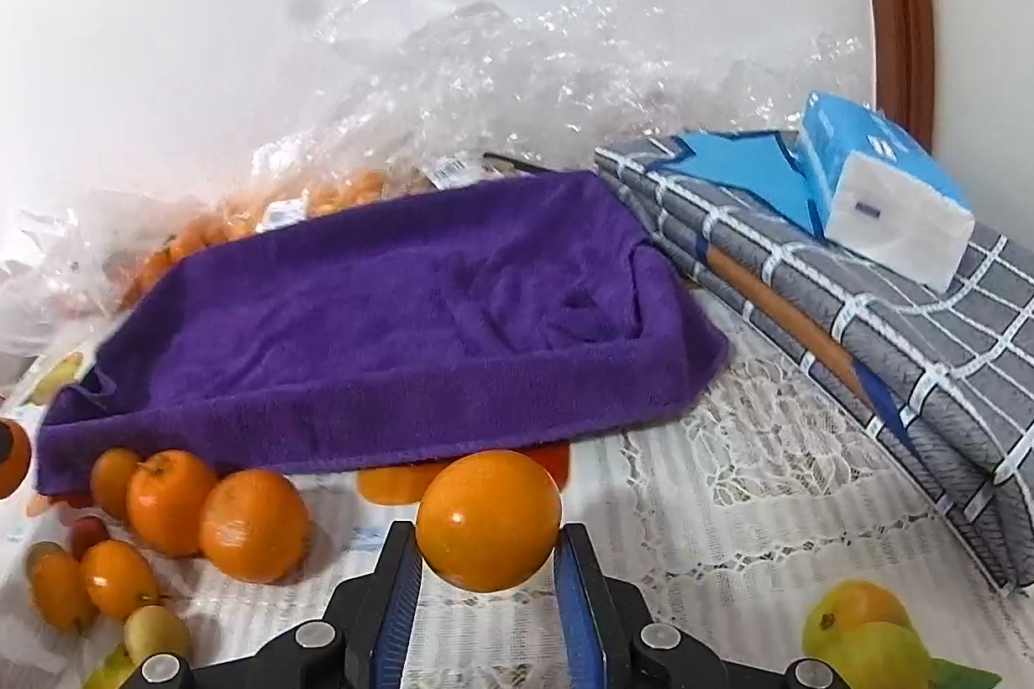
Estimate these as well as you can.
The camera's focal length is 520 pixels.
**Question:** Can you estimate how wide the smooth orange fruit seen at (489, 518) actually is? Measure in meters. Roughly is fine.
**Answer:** 0.03 meters

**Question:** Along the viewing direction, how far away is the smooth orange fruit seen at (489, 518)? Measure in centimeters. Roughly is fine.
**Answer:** 10 centimeters

